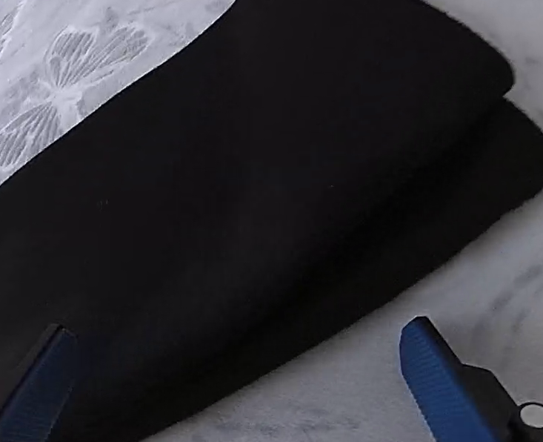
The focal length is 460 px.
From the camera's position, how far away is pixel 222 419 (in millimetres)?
129

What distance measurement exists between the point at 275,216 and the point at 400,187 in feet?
0.12

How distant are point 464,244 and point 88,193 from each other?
0.449 feet

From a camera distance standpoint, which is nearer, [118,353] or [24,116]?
[118,353]

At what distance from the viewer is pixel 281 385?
0.416 feet

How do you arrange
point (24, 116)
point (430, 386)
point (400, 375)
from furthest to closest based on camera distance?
point (24, 116) → point (400, 375) → point (430, 386)

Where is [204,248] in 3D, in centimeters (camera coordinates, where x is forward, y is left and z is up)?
(13.7, 2.0, -0.8)

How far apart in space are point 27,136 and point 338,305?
20.5 centimetres

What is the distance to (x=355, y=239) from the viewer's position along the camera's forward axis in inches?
4.88

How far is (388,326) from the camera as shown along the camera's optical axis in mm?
122

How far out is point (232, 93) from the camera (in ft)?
0.51

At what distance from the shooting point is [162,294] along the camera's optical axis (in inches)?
5.37

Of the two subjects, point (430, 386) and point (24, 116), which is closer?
point (430, 386)

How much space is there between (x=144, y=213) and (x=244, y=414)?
0.07 metres

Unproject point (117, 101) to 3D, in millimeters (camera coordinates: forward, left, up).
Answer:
(189, 68, 53)

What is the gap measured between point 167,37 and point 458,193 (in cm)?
16.8

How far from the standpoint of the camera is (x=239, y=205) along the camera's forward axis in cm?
13.6

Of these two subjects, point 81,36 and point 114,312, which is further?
point 81,36

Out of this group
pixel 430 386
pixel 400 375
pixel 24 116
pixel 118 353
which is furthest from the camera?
pixel 24 116

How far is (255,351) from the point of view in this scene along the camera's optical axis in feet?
0.43

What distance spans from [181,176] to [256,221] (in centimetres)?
3.7

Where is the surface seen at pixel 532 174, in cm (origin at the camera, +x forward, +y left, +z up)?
(11.7, -7.6, 1.2)

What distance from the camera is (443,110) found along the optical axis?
0.381 ft
